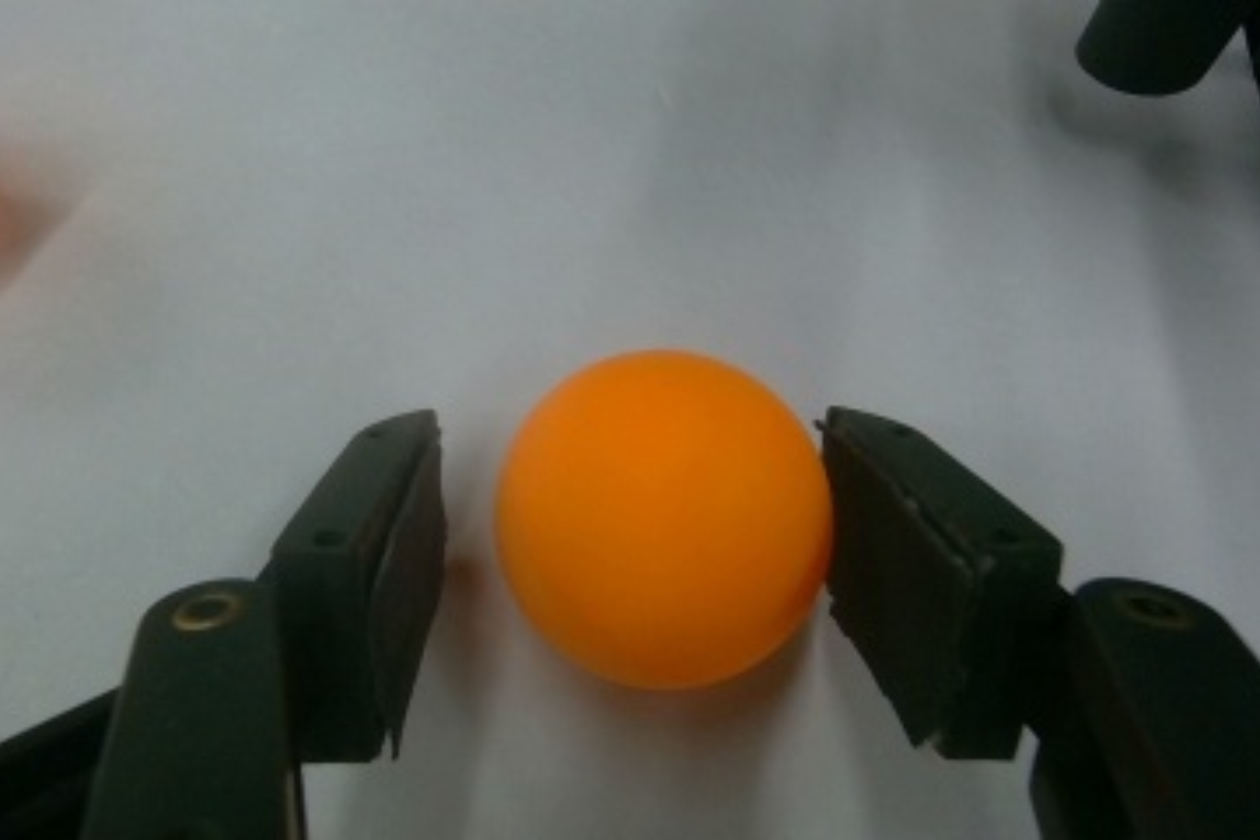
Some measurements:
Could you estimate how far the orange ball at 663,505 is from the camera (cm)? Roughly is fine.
8

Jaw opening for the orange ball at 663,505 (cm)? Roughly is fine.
4

